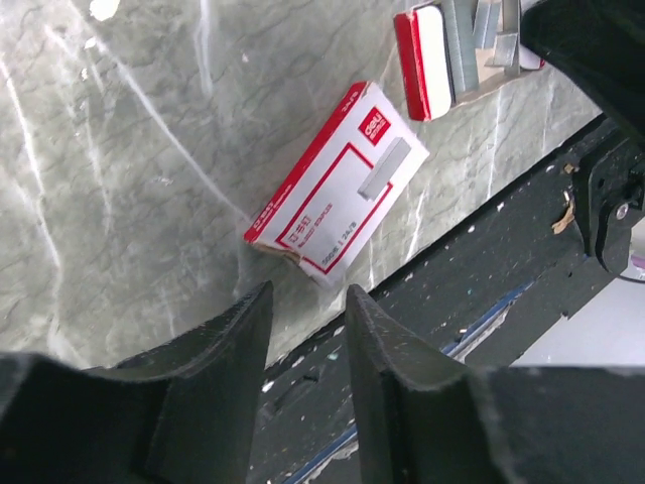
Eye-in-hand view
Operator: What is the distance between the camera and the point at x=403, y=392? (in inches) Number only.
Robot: 2.0
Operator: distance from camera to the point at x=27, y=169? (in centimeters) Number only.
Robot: 10.5
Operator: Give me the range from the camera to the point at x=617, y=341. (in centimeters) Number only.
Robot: 32.1
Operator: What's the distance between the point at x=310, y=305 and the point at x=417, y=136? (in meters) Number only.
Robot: 0.082
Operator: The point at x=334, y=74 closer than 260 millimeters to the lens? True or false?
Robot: True.
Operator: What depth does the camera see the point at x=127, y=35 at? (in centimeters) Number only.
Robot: 10.5
